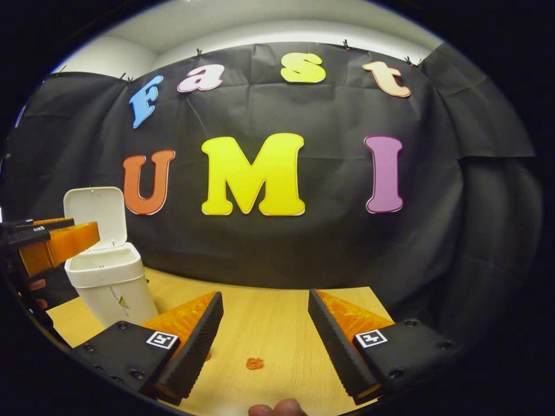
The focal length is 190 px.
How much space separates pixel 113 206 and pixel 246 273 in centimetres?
54.3

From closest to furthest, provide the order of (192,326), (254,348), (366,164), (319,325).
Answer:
(192,326)
(319,325)
(254,348)
(366,164)

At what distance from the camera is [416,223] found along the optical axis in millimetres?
555

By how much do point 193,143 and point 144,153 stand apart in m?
0.258

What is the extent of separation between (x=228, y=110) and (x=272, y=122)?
190 mm

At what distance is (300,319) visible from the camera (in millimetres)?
489

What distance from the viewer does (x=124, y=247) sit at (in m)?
0.387

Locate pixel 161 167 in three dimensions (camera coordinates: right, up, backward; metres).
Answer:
(-0.455, 0.186, -0.612)

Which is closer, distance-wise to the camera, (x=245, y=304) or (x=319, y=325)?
(x=319, y=325)

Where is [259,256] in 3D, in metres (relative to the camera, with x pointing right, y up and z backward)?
(-0.064, -0.196, -0.638)

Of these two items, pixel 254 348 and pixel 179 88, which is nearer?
pixel 254 348

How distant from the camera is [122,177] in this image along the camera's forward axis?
628mm

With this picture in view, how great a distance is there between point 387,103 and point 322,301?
85.0 centimetres

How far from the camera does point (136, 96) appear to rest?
61.1cm

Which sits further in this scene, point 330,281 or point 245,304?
point 330,281

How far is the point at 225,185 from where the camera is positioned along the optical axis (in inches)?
23.77

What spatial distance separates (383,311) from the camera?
18.77 inches

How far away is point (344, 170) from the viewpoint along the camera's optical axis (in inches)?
22.18

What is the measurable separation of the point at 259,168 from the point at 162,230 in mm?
478

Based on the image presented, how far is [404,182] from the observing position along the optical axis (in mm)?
545

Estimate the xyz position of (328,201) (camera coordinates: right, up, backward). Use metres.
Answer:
(0.164, 0.023, -0.577)

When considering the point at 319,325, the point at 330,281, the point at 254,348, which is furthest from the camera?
the point at 330,281

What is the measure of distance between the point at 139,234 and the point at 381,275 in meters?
1.053
